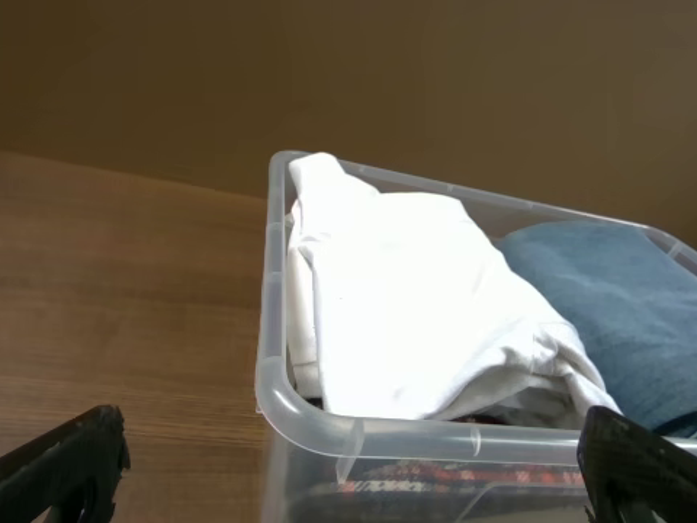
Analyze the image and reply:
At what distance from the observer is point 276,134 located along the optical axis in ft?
1.872

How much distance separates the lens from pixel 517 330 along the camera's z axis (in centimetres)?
20.0

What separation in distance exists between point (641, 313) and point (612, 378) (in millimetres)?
72

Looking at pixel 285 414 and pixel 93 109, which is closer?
pixel 285 414

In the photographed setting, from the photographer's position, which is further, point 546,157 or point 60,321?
point 546,157

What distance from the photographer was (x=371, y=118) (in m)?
0.572

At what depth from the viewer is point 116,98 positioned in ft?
1.743

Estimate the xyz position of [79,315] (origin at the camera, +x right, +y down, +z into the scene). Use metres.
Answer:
(-0.200, 0.041, 0.352)

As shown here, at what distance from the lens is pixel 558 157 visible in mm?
626

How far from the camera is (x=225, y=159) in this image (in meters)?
0.581

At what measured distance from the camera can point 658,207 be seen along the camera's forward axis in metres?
0.686

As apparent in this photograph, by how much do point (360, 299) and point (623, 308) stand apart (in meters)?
0.191

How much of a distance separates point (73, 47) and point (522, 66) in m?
0.501

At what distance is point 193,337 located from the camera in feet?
1.181

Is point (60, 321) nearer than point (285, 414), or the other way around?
point (285, 414)

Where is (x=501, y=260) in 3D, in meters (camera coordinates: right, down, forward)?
(0.104, 0.000, 0.318)

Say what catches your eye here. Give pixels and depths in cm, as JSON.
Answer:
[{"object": "white cloth", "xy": [397, 314], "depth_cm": 23.3}]
